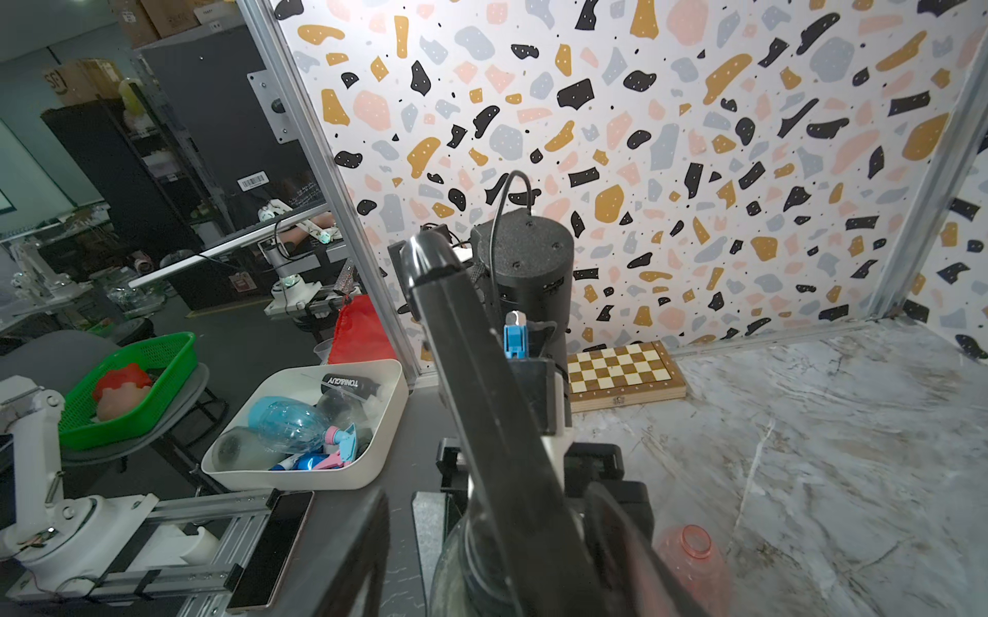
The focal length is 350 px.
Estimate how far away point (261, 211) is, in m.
0.735
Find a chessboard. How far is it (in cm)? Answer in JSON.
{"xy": [622, 376], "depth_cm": 66.4}
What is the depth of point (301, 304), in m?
1.215
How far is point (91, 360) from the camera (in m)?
1.060
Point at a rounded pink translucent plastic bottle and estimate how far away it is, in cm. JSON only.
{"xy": [687, 551], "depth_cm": 35.1}
